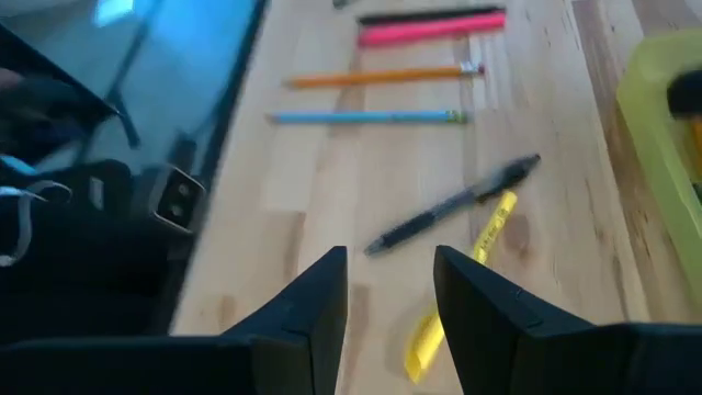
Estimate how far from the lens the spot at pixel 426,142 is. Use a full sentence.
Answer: The range from the camera to the spot at pixel 426,142 is 11.3 inches.
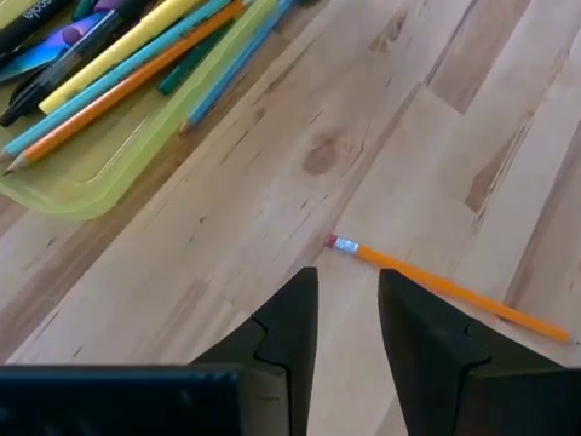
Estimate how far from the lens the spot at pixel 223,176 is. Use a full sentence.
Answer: The range from the camera to the spot at pixel 223,176 is 9.5 inches.
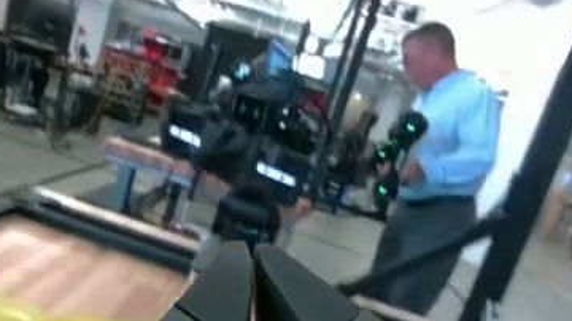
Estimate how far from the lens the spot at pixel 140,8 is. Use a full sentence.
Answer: The range from the camera to the spot at pixel 140,8 is 193.7 inches.
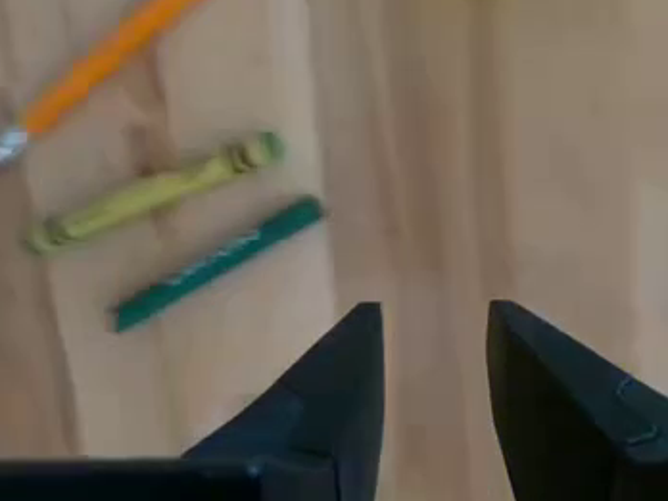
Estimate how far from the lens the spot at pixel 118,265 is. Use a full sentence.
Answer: The range from the camera to the spot at pixel 118,265 is 7.7 inches.
